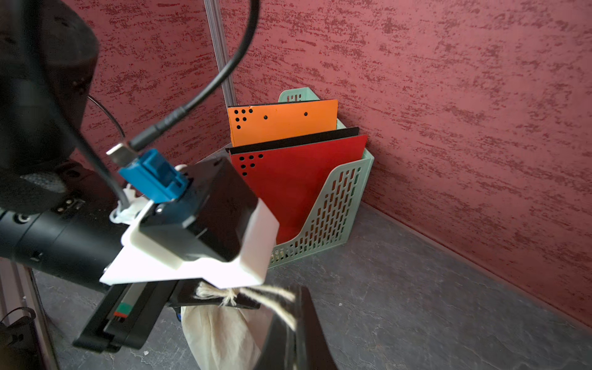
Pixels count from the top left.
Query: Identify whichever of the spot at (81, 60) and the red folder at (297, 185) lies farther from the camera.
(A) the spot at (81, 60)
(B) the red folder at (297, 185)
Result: B
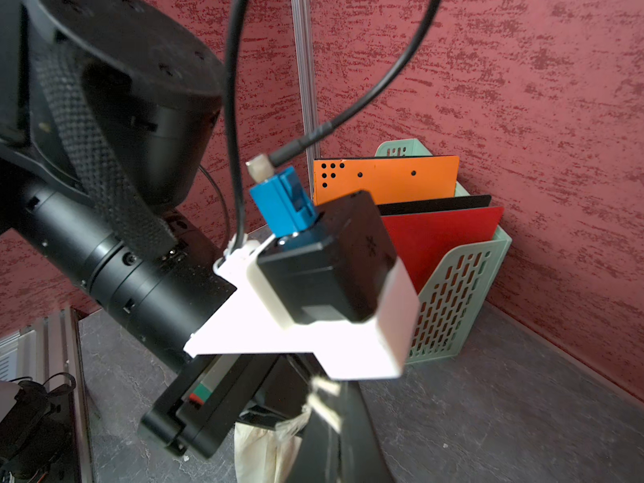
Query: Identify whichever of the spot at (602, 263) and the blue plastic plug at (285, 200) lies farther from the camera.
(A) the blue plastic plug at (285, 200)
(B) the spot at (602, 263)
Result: B
